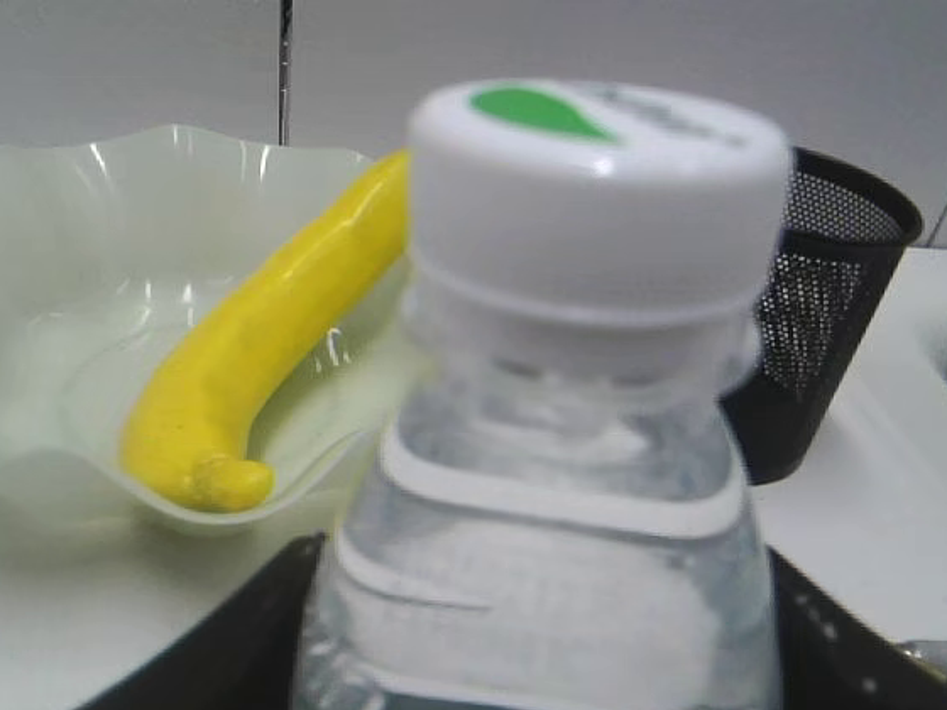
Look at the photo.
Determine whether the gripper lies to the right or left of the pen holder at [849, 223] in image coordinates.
left
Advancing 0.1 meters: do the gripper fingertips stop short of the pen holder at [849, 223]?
yep
